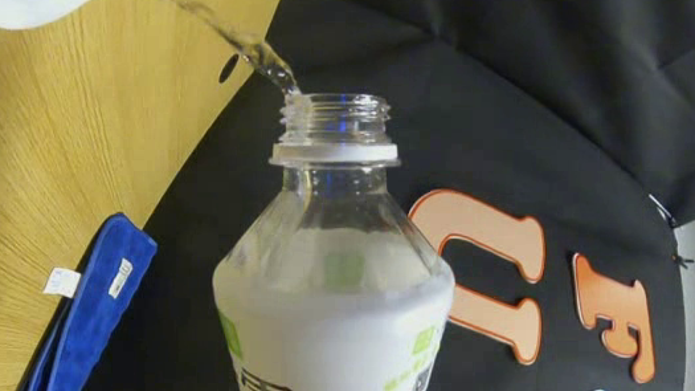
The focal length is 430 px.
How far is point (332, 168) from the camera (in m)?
0.084
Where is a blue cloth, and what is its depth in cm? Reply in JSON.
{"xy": [121, 253], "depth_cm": 44.3}
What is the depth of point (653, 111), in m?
0.787
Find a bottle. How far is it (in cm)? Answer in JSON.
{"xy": [332, 280], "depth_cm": 7.5}
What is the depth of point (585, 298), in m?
0.761
